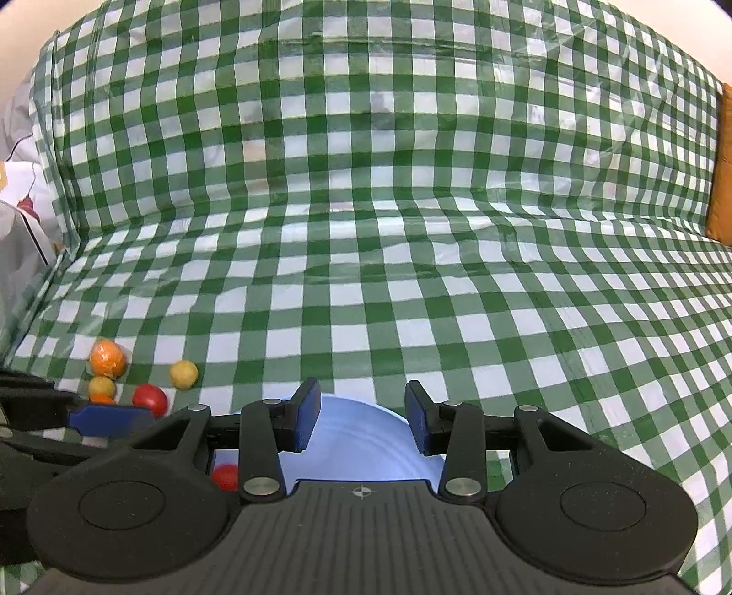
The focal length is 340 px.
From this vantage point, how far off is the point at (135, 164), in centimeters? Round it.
About 41 cm.
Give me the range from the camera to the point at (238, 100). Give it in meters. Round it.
I'd say 0.39 m.
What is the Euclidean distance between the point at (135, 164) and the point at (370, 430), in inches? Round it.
It's about 20 in.
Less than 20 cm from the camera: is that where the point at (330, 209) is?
no
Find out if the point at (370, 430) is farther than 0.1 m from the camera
yes
